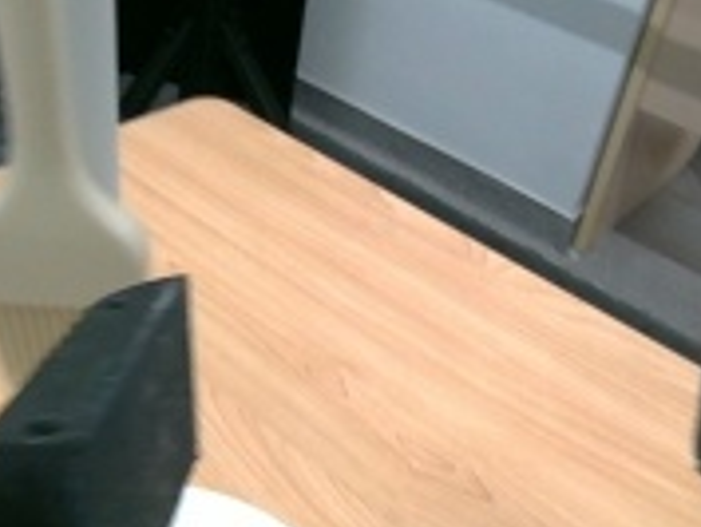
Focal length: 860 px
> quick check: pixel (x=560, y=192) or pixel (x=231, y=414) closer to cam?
Pixel (x=231, y=414).
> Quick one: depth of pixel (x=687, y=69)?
About 4.7 ft.
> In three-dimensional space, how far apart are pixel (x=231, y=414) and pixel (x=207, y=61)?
About 4.2 ft.
